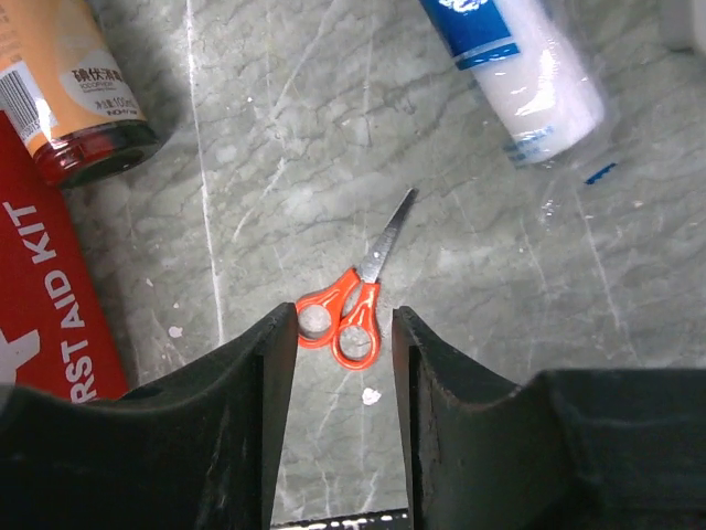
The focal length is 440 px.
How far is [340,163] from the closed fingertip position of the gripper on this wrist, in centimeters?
6.7

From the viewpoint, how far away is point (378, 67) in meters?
0.167

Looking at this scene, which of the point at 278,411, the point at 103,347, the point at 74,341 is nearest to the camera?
the point at 278,411

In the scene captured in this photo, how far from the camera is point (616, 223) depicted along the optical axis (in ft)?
0.558

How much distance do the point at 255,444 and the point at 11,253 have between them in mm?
145

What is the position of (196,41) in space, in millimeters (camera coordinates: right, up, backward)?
(-67, 90, -176)

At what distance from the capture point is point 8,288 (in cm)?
16.6

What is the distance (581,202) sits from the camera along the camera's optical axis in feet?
0.557

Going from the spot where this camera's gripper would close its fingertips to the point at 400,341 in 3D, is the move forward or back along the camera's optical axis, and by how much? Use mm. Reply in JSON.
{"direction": "back", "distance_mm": 37}

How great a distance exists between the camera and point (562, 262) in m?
0.179

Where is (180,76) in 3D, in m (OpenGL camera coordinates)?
(-0.077, 0.078, -0.182)

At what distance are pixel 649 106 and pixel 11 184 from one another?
24.8 centimetres

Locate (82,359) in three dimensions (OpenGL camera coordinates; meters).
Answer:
(-0.132, -0.046, -0.203)

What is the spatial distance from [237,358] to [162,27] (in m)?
0.153

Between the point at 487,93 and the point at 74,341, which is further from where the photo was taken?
the point at 74,341

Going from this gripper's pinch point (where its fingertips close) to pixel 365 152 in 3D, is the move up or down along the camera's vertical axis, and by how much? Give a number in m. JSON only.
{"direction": "up", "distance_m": 0.062}

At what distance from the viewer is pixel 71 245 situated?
0.665 ft

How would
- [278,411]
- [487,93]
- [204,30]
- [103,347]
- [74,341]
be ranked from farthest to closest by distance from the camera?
1. [103,347]
2. [74,341]
3. [204,30]
4. [487,93]
5. [278,411]

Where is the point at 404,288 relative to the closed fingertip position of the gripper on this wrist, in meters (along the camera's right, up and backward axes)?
(0.022, 0.005, -0.045)

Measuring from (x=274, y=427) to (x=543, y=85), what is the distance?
4.95 inches

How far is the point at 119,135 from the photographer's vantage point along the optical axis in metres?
0.162

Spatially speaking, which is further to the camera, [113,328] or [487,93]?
[113,328]

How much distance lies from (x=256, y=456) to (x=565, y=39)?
14.1 cm

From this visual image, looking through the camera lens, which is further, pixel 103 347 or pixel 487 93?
pixel 103 347

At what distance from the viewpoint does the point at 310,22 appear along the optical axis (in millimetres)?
167

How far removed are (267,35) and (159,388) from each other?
0.475 ft

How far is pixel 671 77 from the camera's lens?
0.496ft
